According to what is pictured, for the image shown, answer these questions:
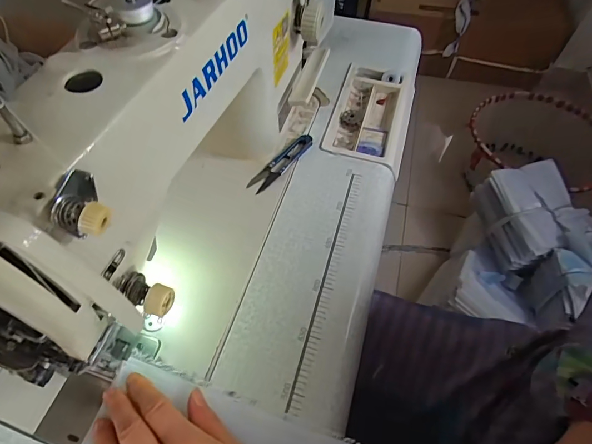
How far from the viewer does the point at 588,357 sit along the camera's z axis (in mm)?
354

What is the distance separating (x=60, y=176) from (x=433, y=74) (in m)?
1.75

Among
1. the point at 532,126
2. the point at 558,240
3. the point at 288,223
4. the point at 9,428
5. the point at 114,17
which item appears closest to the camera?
the point at 114,17

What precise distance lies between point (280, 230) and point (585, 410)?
293 millimetres

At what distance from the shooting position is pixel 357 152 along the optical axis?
1.599 ft

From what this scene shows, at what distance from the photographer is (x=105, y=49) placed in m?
0.23

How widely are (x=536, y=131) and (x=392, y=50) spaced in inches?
43.44

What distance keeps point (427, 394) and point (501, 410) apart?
78 millimetres

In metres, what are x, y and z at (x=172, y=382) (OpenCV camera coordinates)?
(-0.105, 0.135, 0.328)

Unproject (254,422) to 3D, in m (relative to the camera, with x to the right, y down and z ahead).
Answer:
(-0.034, 0.160, 0.317)

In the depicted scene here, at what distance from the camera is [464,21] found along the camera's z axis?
156.6 cm

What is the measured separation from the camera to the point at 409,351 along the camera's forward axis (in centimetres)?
52.5

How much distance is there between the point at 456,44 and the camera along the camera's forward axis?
1.58 m

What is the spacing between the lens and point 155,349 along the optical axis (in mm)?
344

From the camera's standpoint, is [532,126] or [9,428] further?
[532,126]

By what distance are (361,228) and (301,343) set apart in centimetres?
14.4

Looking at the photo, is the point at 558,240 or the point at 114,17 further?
the point at 558,240

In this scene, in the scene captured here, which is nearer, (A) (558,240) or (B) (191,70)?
(B) (191,70)

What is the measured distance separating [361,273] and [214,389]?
175mm

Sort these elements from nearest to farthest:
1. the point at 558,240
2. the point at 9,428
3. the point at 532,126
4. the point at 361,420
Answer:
the point at 9,428
the point at 361,420
the point at 558,240
the point at 532,126

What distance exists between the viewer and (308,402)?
33.0 centimetres

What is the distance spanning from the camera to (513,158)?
152.8 cm

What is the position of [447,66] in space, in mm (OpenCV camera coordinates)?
(629, -653, 1644)
